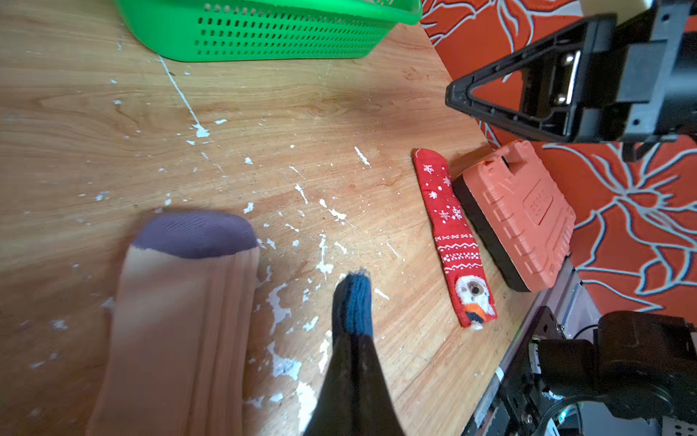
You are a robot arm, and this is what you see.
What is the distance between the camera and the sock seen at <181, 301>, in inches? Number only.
6.5
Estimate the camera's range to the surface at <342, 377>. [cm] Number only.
7.3
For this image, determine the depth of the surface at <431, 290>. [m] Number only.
0.288
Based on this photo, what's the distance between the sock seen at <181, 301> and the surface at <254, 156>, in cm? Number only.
12.8
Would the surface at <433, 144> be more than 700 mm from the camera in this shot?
no
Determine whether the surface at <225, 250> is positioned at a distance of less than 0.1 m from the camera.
no
